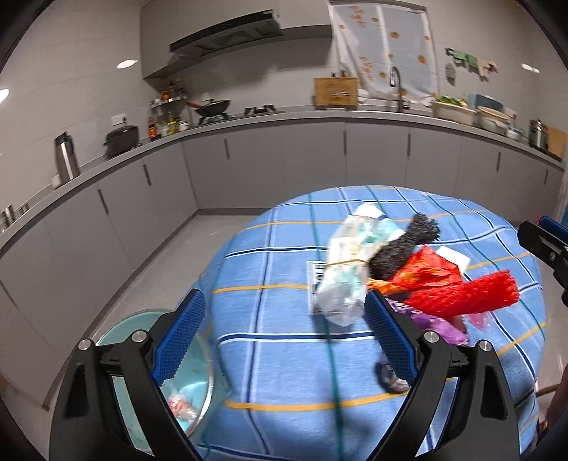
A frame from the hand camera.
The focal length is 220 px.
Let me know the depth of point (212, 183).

~66.0 in

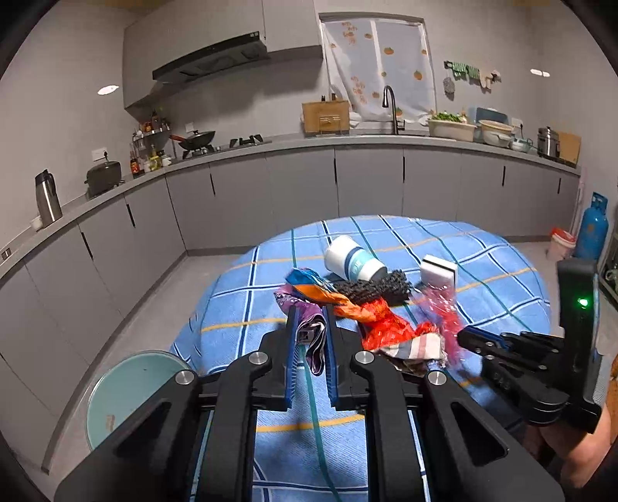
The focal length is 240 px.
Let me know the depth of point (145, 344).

~39.7 in

